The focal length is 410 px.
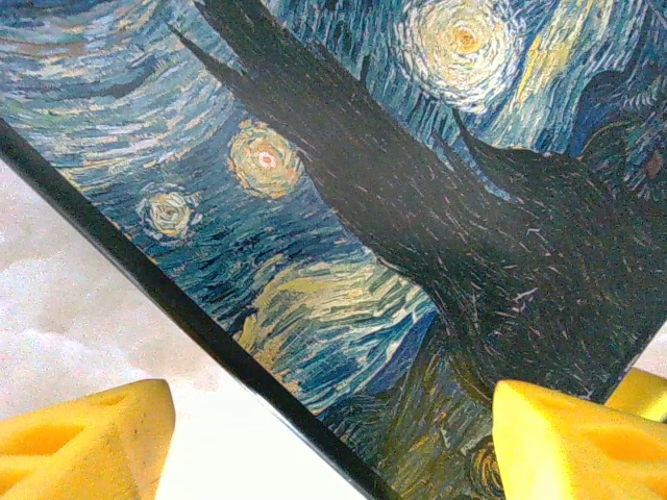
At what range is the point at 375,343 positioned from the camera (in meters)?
0.116

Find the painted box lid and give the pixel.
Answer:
[344, 208]

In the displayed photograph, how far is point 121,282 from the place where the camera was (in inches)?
6.01

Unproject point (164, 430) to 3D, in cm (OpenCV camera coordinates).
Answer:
(-3.7, 4.0, 9.0)

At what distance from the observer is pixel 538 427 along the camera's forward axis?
0.073 m

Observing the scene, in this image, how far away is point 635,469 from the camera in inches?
2.38

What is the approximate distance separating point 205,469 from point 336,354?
8.8 cm

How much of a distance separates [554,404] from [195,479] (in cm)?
13.8

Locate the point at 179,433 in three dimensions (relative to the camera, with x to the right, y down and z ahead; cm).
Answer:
(-5.8, 7.1, 15.7)

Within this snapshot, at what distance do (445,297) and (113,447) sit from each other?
0.290 ft

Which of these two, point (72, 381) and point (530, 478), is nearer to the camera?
point (530, 478)

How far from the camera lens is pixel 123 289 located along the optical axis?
153 mm

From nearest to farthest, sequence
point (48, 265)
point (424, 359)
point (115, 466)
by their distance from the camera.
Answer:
point (115, 466) → point (424, 359) → point (48, 265)

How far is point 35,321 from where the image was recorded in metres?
0.146

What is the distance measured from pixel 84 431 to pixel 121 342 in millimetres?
92

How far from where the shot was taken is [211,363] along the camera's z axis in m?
0.160

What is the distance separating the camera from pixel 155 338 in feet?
0.511

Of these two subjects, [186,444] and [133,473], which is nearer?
[133,473]
